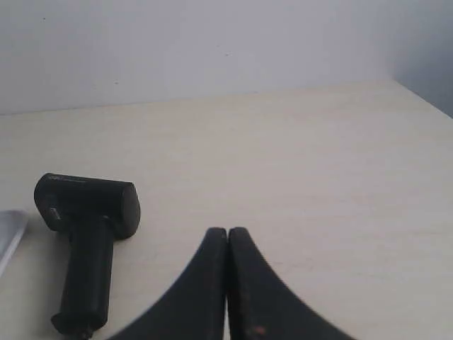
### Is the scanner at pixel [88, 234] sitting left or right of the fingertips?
Left, I think.

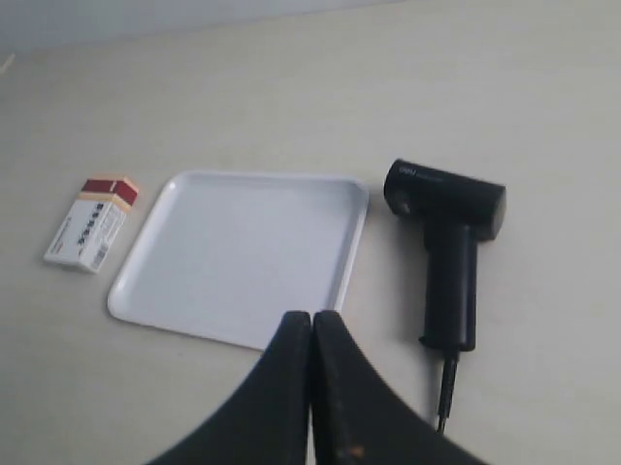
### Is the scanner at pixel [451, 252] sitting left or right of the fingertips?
Right, I think.

